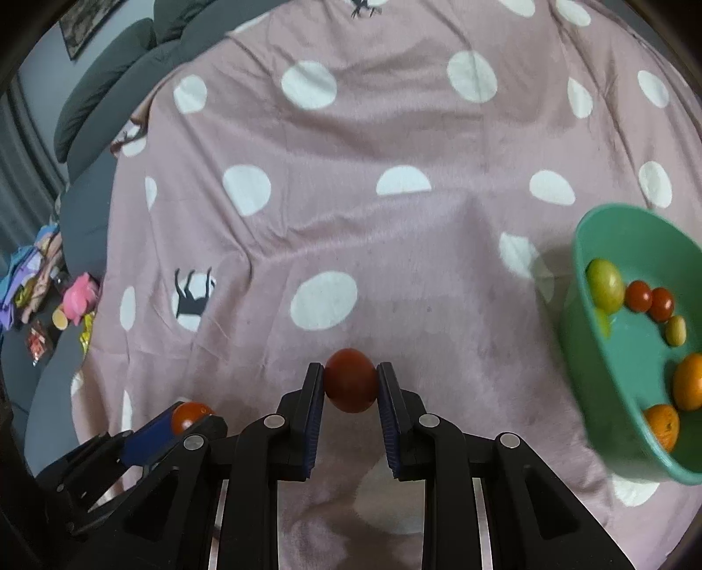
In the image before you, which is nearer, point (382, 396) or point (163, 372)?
point (382, 396)

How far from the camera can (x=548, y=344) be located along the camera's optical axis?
0.424ft

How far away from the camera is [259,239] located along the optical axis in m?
0.304

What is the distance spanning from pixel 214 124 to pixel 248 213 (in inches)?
5.96

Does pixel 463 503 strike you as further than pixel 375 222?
No

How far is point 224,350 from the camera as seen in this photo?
0.239 m

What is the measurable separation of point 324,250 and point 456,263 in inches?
5.75

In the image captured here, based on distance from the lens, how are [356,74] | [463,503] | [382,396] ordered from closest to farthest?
[463,503]
[382,396]
[356,74]

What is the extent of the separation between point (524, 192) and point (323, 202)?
257 mm

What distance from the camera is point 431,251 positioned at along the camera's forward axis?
243 millimetres

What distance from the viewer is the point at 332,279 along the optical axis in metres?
0.269

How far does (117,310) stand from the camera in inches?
13.08

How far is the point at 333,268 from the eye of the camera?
280 millimetres

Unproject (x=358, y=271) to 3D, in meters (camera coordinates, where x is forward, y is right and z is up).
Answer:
(0.266, 0.009, 0.029)

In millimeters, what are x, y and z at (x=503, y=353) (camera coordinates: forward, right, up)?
(158, 103, -35)

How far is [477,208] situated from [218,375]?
0.289m

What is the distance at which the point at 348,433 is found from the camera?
0.550ft

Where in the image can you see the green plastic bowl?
(584,333)
